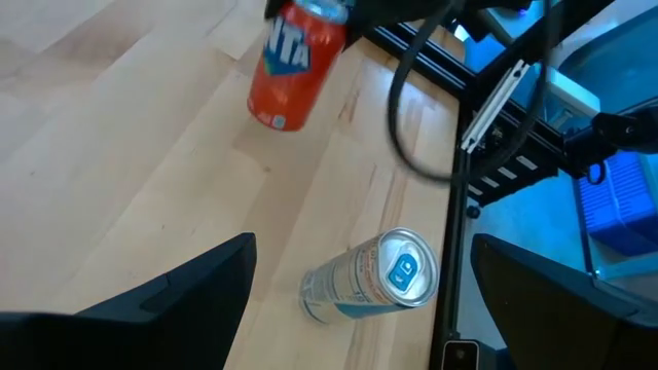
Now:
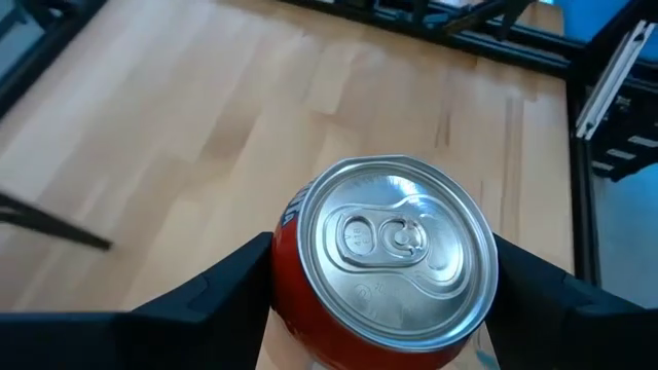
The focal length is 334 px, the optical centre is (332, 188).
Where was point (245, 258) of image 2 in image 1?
on the gripper
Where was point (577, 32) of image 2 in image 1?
[472, 65]
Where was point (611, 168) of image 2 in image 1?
[480, 193]
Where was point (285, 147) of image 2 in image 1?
[172, 75]
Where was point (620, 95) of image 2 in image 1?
[496, 126]
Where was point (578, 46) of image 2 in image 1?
[471, 74]
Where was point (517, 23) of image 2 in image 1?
[429, 39]
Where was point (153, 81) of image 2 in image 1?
out of view
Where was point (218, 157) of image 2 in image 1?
[79, 60]
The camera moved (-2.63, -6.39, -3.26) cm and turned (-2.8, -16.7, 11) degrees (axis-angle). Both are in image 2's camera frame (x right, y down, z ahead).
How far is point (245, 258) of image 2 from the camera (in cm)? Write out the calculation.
Same point in image 1: it moves with the camera, so can't triangulate
Estimated depth ≈ 8.4 cm
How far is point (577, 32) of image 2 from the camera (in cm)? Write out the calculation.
Same point in image 1: (472, 65)
Lens distortion: small
Without the rotation = (472, 65) rotated by (2.8, 16.7, -11) degrees = (575, -19)
Parallax in y = -19 − 32 = -51 px
Pixels from centre = -19 − 188 = -207 px
Depth = (focal length × move down − pixels from centre × move ahead) ÷ parallax = (334 × (-6.39) − (-207) × (-3.26)) ÷ (-51) = (-2134.26 − 674.82) ÷ (-51) = -2809.08 ÷ (-51) = 55.1 cm
